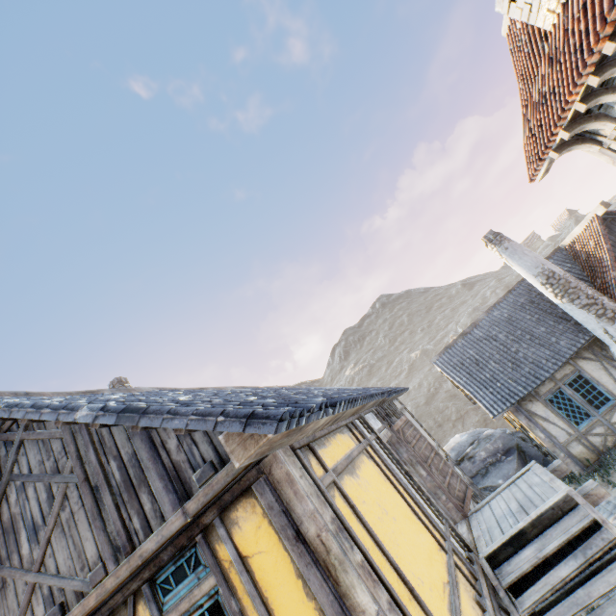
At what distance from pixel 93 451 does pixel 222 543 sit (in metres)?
1.71

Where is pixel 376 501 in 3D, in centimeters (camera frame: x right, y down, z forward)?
(85, 240, 381)

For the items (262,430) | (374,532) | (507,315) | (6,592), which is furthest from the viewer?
(507,315)

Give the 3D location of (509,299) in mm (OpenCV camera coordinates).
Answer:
(9166, -372, 14000)

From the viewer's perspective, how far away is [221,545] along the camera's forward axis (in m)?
2.90

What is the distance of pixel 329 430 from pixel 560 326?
12.1 metres

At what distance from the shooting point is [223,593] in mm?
2762

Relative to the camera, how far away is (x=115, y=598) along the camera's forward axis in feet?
10.3

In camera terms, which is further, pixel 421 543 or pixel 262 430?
pixel 421 543

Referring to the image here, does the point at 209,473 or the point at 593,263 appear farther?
the point at 593,263

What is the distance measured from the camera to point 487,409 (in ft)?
38.1

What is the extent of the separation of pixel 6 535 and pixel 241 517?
3.03 metres

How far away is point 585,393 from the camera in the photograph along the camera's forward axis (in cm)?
1090

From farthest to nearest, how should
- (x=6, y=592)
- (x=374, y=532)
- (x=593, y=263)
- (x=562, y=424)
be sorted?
(x=593, y=263)
(x=562, y=424)
(x=6, y=592)
(x=374, y=532)

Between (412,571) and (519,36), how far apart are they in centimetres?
945

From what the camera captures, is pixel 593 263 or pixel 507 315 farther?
pixel 507 315

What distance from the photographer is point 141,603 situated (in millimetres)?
3061

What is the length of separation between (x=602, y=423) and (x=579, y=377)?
5.20 ft

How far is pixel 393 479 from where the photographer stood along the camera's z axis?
491 cm

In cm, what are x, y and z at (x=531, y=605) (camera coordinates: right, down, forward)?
(294, 391, 405)

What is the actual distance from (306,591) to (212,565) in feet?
3.04

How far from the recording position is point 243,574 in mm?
2736

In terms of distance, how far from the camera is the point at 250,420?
2.07m
